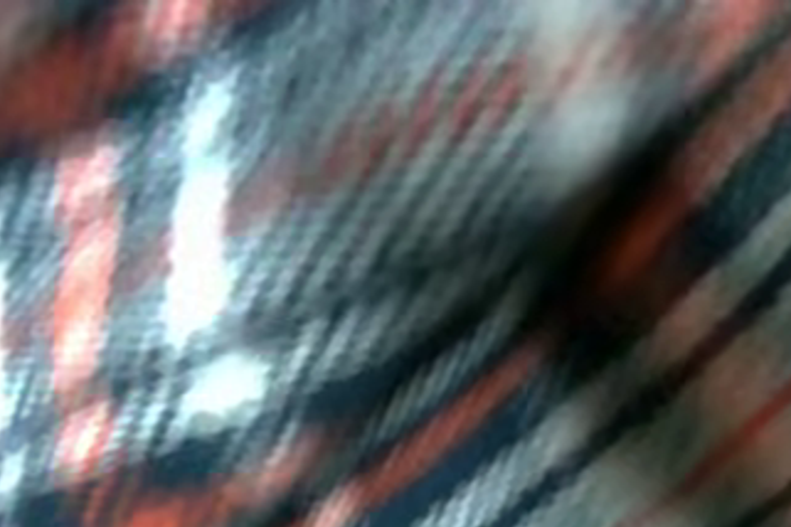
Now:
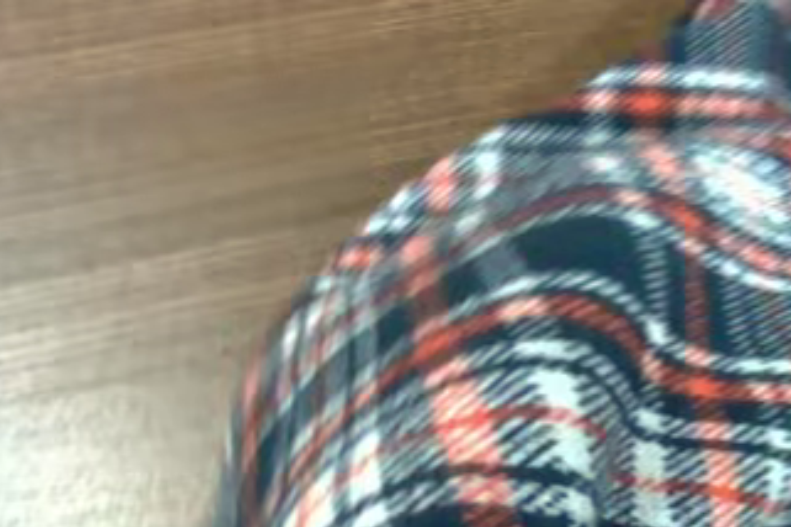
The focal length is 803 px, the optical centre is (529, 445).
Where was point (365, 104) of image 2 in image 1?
out of view
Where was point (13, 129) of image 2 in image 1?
out of view
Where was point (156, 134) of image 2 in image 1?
out of view
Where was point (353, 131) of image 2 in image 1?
out of view
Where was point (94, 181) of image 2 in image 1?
out of view
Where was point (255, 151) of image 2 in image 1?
out of view
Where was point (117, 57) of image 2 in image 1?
out of view
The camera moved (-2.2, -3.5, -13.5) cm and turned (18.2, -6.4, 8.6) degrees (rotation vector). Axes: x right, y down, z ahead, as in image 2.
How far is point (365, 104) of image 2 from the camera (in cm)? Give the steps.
In image 1: out of view, so can't triangulate
Depth by eye ~ 24.8 cm
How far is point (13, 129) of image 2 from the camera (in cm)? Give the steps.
In image 1: out of view, so can't triangulate
Depth by eye ~ 23.6 cm
